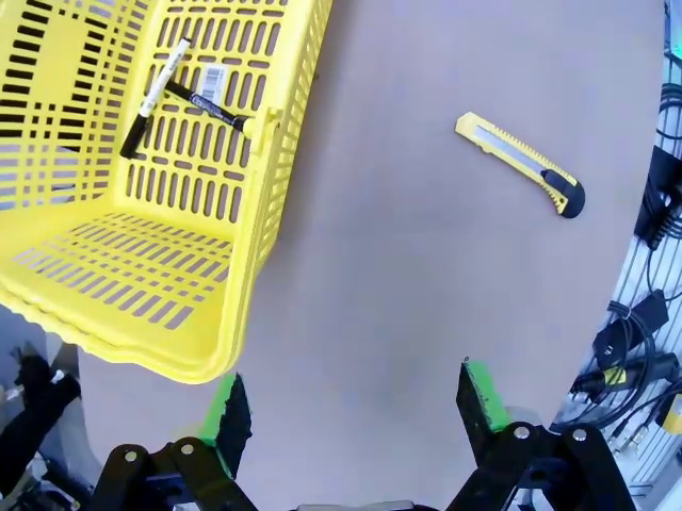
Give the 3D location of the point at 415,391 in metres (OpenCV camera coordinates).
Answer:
(0.078, 0.136, 0.377)

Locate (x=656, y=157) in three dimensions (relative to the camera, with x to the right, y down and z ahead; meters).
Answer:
(0.456, -0.147, 0.404)

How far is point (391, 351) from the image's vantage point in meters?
0.370

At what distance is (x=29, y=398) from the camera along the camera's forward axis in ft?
4.706

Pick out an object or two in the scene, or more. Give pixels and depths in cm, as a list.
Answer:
- white-barrelled pen (158,89): 31.2 cm

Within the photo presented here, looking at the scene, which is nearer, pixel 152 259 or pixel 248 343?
pixel 152 259

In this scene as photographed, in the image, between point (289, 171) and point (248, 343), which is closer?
point (289, 171)

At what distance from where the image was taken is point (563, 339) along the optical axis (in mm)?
349

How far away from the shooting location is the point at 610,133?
299 mm

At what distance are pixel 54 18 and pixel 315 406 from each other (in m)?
0.451

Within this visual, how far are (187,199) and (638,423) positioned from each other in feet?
2.415

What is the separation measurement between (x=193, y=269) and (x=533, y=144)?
312 millimetres

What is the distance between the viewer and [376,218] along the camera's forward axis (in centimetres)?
34.4

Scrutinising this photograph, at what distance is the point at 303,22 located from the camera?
0.478 ft

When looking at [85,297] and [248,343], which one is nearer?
[85,297]

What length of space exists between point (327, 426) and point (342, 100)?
0.334 metres

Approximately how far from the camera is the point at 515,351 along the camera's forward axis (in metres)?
0.358

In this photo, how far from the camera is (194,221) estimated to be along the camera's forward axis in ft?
1.171
